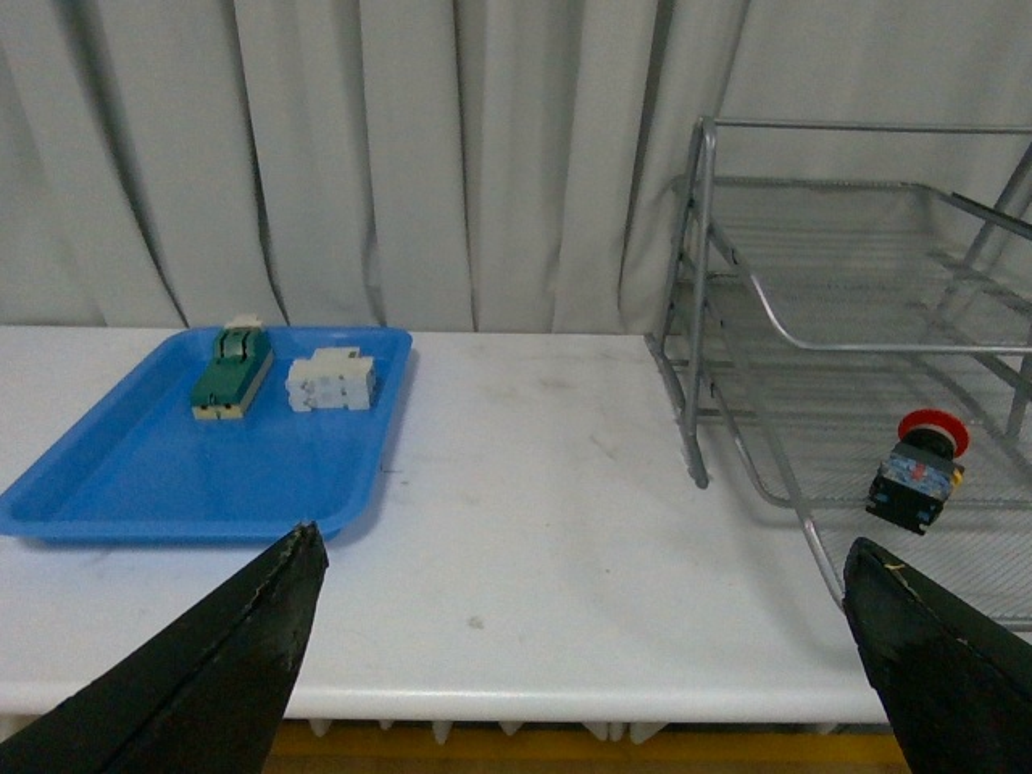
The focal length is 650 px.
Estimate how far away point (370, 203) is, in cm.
67.7
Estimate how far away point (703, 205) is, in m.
0.526
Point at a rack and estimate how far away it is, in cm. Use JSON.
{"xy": [695, 339], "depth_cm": 55.7}
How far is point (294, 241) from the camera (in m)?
0.693
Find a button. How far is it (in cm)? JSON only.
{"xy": [918, 474], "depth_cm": 35.5}
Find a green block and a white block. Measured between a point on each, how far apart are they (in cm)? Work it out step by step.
Green block: pixel (229, 368), depth ≈ 63.0 cm
White block: pixel (332, 381), depth ≈ 60.7 cm
Offset in the image plane ≈ 11.0 cm
Depth offset = 63.0 - 60.7 = 2.3 cm
Distance = √(offset in the image plane² + depth offset²) = √(11.0² + 2.3²) = 11.2 cm
